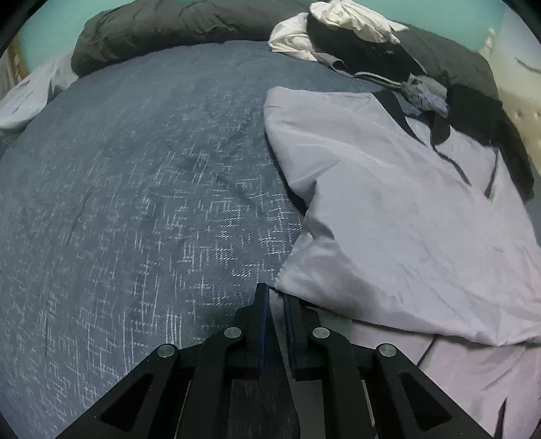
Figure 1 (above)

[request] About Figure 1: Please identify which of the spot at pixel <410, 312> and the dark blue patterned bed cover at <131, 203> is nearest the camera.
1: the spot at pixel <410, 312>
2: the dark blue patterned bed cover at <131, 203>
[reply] 1
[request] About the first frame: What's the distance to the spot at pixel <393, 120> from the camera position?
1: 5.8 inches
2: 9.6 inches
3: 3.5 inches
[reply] 2
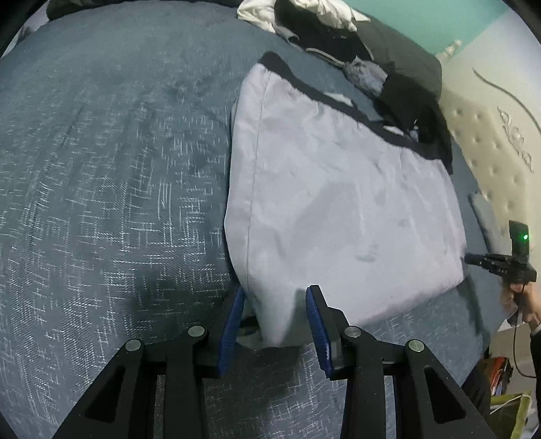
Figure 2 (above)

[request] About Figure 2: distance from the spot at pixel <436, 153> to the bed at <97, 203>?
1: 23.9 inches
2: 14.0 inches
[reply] 1
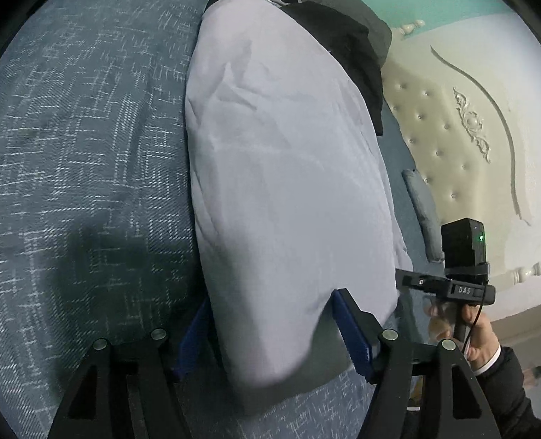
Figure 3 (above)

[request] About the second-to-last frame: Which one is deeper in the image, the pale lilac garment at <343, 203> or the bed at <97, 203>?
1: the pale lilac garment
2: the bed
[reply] 1
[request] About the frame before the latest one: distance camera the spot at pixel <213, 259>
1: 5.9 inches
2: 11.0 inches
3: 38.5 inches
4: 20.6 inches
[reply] 1
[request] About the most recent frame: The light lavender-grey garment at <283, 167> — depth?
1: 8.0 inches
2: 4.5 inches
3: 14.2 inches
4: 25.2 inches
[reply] 2
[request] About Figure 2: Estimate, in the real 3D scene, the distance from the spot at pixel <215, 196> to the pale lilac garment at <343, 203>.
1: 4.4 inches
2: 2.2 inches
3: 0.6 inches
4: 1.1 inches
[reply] 1
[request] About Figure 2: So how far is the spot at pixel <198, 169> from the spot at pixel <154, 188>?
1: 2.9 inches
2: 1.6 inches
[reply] 2
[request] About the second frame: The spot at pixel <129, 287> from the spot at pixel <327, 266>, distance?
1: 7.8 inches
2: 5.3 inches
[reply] 2
